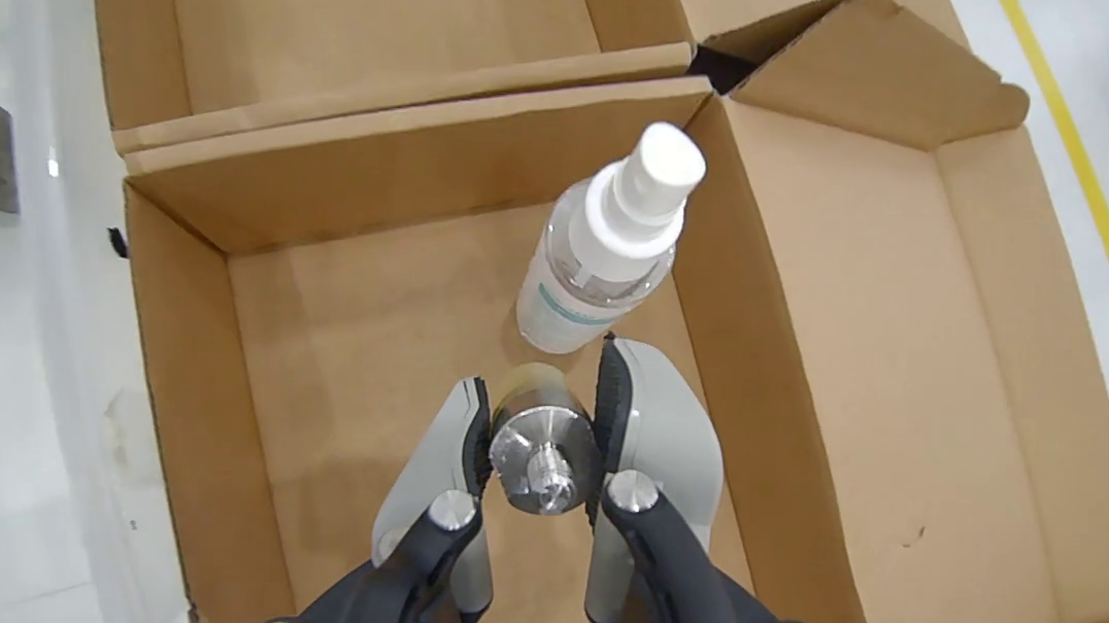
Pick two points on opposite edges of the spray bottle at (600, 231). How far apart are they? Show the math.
Physical size ≈ 3.7 cm
Edge pixels: (562, 193), (656, 286)
Size in the image = √((656 − 562)² + (286 − 193)²) = 132 px
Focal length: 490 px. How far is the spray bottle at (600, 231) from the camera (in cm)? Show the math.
Depth = focal length × physical size / size in the image = 490 × 3.7 / 132 = 13.7 cm
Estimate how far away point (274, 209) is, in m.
0.190
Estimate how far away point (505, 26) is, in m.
0.246
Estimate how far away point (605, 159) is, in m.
0.218
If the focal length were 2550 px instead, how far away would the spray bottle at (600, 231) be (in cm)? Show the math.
Depth = focal length × physical size / size in the image = 2550 × 3.7 / 132 = 71.5 cm
